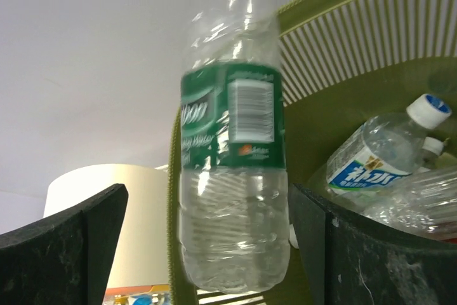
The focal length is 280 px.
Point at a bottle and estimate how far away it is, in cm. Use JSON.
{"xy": [376, 157], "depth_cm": 27.9}
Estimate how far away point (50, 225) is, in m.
0.090
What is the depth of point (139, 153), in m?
0.584
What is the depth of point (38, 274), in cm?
7.6
